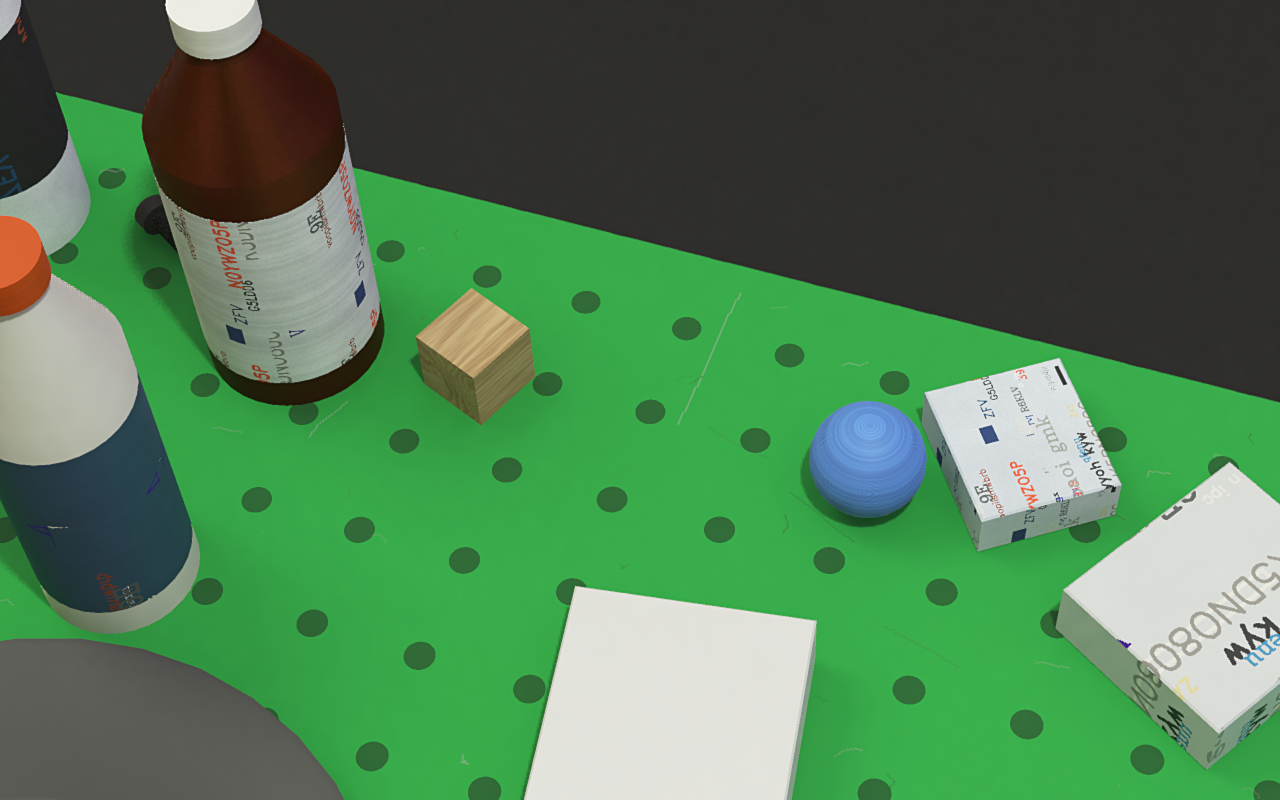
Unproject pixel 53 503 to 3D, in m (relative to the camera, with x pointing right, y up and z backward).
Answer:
(-0.196, -0.035, -0.791)

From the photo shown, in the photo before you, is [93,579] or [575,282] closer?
[93,579]

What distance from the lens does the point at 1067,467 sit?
861 mm

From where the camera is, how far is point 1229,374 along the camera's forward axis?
5.524 ft

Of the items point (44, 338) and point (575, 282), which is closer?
point (44, 338)

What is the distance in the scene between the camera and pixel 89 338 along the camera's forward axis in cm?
75.9

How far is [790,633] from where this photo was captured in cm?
81.7

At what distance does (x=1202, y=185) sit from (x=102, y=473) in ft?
3.882

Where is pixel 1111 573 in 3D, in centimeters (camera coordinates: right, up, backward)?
(16.5, -6.1, -82.7)

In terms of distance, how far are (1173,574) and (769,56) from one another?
1113 mm

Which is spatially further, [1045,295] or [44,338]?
[1045,295]

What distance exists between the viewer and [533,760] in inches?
31.23

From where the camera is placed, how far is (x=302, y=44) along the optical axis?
1912mm

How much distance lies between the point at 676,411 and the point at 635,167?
929 millimetres

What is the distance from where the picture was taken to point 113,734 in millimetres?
825

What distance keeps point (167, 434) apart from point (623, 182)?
933mm

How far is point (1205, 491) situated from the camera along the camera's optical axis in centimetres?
84.5
